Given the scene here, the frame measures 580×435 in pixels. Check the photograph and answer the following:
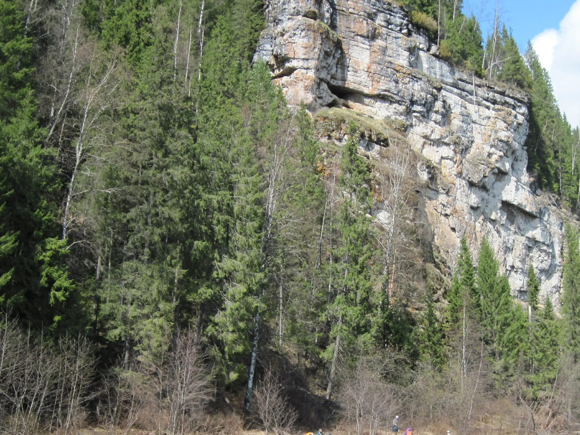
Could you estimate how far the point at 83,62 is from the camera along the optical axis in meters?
43.3

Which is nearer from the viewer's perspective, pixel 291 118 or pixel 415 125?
pixel 291 118

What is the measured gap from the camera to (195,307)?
36877 millimetres

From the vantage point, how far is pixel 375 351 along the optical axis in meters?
44.4

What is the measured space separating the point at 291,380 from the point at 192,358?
12.0 meters

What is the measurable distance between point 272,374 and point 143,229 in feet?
40.5

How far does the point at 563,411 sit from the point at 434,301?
14.8 metres

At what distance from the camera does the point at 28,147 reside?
111ft

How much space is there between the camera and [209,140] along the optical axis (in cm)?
3880

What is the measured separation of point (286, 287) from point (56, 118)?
17046 mm

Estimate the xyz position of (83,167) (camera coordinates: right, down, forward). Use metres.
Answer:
(-10.72, -2.61, 35.58)

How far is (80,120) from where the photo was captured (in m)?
42.2

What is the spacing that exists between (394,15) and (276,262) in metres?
43.9

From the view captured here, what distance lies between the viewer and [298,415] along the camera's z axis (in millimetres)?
38893

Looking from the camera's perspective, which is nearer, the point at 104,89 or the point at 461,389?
the point at 104,89

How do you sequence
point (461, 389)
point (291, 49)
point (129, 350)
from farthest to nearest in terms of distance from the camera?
point (291, 49) > point (461, 389) > point (129, 350)

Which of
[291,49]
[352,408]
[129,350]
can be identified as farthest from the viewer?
[291,49]

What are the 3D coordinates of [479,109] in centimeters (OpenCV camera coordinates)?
(2189, -1246, 7667)

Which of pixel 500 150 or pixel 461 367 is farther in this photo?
pixel 500 150

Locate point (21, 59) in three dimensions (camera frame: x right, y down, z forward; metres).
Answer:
(-15.97, -9.42, 41.28)

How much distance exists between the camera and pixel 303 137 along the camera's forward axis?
51.0m

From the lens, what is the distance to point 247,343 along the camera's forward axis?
35.9 metres

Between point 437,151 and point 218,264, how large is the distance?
40355 mm
